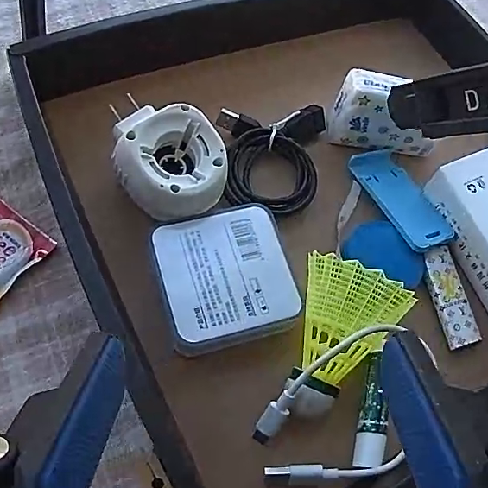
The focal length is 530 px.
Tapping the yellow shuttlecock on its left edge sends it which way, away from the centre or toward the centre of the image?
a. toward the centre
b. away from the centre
b. away from the centre
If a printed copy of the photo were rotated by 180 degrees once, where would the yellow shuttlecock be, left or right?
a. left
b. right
a. left
